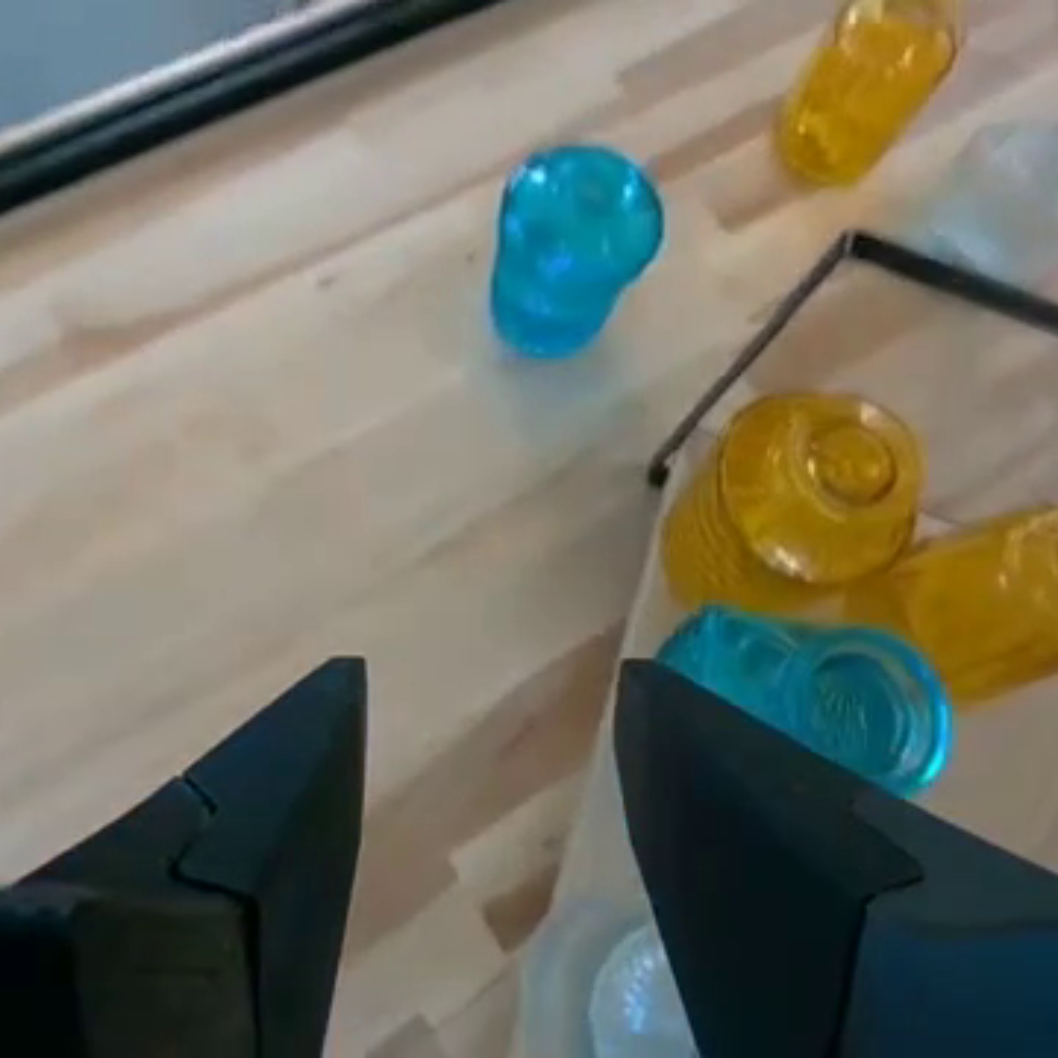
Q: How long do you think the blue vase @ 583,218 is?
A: 9.3 cm, roughly.
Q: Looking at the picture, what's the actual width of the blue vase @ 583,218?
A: Approximately 6.1 cm.
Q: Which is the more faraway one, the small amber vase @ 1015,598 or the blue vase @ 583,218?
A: the blue vase
